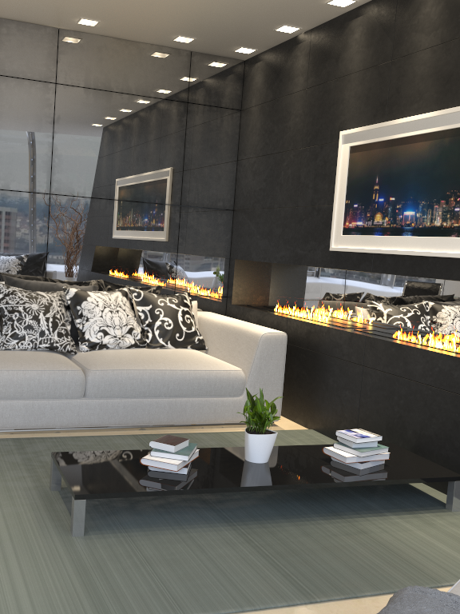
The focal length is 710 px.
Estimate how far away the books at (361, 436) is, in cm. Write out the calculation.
Edge pixels: (336, 435), (381, 435)
Actual span ≈ 23.2 cm
Span in the image = 381 - 336 = 45 px
Depth = focal length × actual span / span in the image = 710 × 23.2 / 45 = 366.0 cm
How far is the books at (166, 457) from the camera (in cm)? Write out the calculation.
Edge pixels: (142, 456), (197, 456)
Actual span ≈ 26.3 cm
Span in the image = 197 - 142 = 55 px
Depth = focal length × actual span / span in the image = 710 × 26.3 / 55 = 339.5 cm
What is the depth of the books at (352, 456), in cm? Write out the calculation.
Edge pixels: (323, 451), (390, 454)
Actual span ≈ 34.3 cm
Span in the image = √((390 - 323)² + (454 - 451)²) = 67 px
Depth = focal length × actual span / span in the image = 710 × 34.3 / 67 = 363.5 cm
